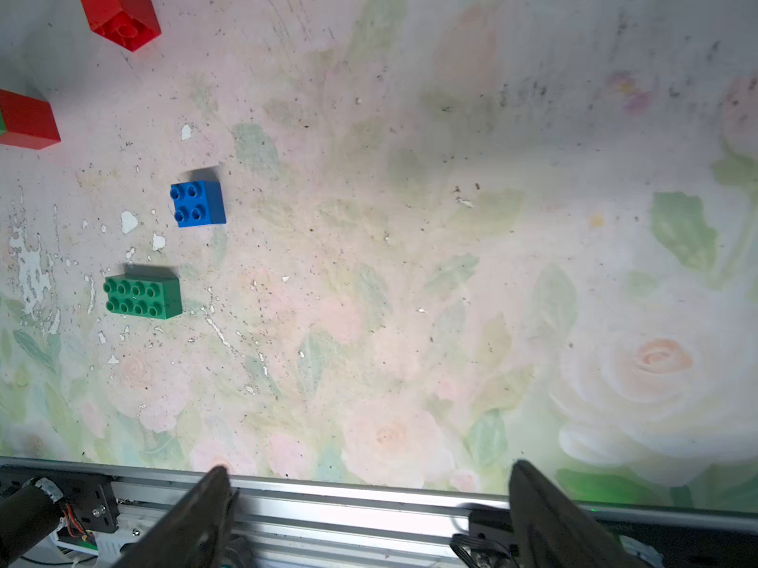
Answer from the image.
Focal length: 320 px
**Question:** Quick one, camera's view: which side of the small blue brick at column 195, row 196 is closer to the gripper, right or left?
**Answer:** right

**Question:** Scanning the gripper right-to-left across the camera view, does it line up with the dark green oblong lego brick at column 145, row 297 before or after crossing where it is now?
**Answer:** after

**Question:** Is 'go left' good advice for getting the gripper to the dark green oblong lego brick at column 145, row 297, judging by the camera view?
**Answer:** yes

